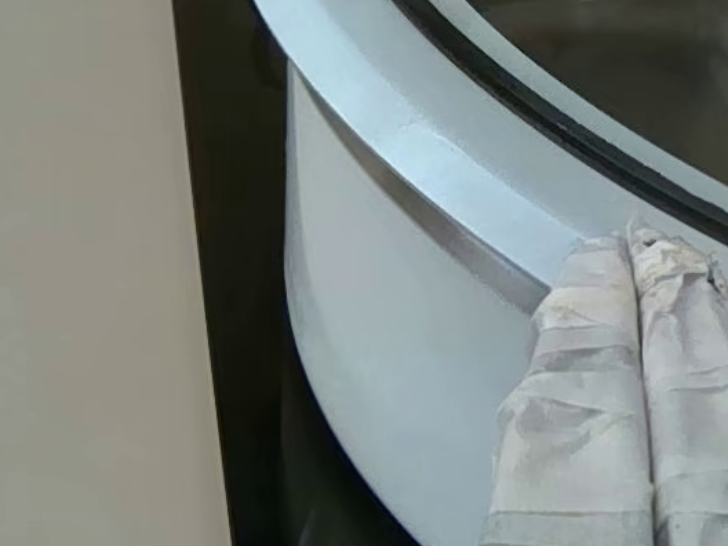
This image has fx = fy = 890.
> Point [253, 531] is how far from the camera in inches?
9.2 inches.
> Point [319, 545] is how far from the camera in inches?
9.1 inches.
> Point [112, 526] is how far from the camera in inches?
9.2 inches.
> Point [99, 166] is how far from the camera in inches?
12.5 inches.
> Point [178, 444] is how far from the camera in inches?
9.8 inches.
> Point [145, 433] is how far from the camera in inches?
9.9 inches.
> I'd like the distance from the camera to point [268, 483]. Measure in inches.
9.5 inches.
